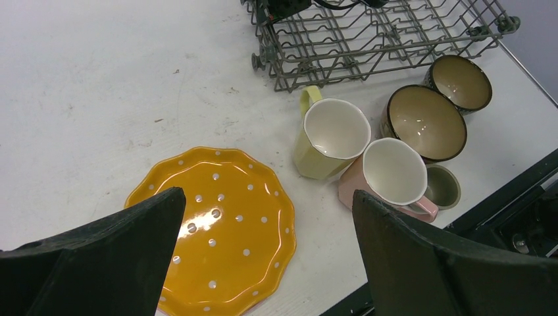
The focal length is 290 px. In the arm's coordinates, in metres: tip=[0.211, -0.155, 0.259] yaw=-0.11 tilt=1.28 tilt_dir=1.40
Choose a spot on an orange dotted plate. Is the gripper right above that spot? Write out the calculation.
Orange dotted plate: at (235, 247)
Where the gripper would land: (242, 240)
Offset right in the image ≈ -0.009 m
Offset up in the image ≈ -0.008 m
Image right, in the arm's axes = (cos(yaw), sin(yaw)) = (cos(-0.11), sin(-0.11)) = (0.994, -0.110)
Image up, in the arm's axes = (-sin(yaw), cos(yaw)) = (0.110, 0.994)
Move = offset right × image right + offset up × image up = -0.009 × (0.994, -0.110) + (-0.008) × (0.110, 0.994) = (-0.010, -0.007) m
Target = tip + move = (0.211, -0.155) + (-0.010, -0.007) = (0.201, -0.162) m
Length of the move = √((-0.010)² + (-0.007)²) = 0.012 m
Lined up (within 0.02 m)? 0.012 < 0.02, so yes
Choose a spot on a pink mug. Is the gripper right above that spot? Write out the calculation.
Pink mug: at (386, 172)
Where the gripper would land: (242, 240)
Offset right in the image ≈ 0.176 m
Offset up in the image ≈ 0.084 m
Image right, in the arm's axes = (cos(yaw), sin(yaw)) = (cos(-0.11), sin(-0.11)) = (0.994, -0.110)
Image up, in the arm's axes = (-sin(yaw), cos(yaw)) = (0.110, 0.994)
Move = offset right × image right + offset up × image up = 0.176 × (0.994, -0.110) + 0.084 × (0.110, 0.994) = (0.184, 0.064) m
Target = tip + move = (0.211, -0.155) + (0.184, 0.064) = (0.395, -0.091) m
Length of the move = √(0.184² + 0.064²) = 0.195 m
Lined up (within 0.02 m)? 0.195 ≥ 0.02, so no
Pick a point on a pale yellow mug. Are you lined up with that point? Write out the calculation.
Pale yellow mug: at (335, 131)
Where the gripper would land: (242, 240)
Offset right in the image ≈ 0.109 m
Offset up in the image ≈ 0.132 m
Image right, in the arm's axes = (cos(yaw), sin(yaw)) = (cos(-0.11), sin(-0.11)) = (0.994, -0.110)
Image up, in the arm's axes = (-sin(yaw), cos(yaw)) = (0.110, 0.994)
Move = offset right × image right + offset up × image up = 0.109 × (0.994, -0.110) + 0.132 × (0.110, 0.994) = (0.123, 0.119) m
Target = tip + move = (0.211, -0.155) + (0.123, 0.119) = (0.334, -0.036) m
Length of the move = √(0.123² + 0.119²) = 0.171 m
Lined up (within 0.02 m)? 0.171 ≥ 0.02, so no
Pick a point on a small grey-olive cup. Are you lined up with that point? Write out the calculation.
Small grey-olive cup: at (442, 193)
Where the gripper would land: (242, 240)
Offset right in the image ≈ 0.296 m
Offset up in the image ≈ 0.076 m
Image right, in the arm's axes = (cos(yaw), sin(yaw)) = (cos(-0.11), sin(-0.11)) = (0.994, -0.110)
Image up, in the arm's axes = (-sin(yaw), cos(yaw)) = (0.110, 0.994)
Move = offset right × image right + offset up × image up = 0.296 × (0.994, -0.110) + 0.076 × (0.110, 0.994) = (0.303, 0.043) m
Target = tip + move = (0.211, -0.155) + (0.303, 0.043) = (0.514, -0.112) m
Length of the move = √(0.303² + 0.043²) = 0.306 m
Lined up (within 0.02 m)? 0.306 ≥ 0.02, so no
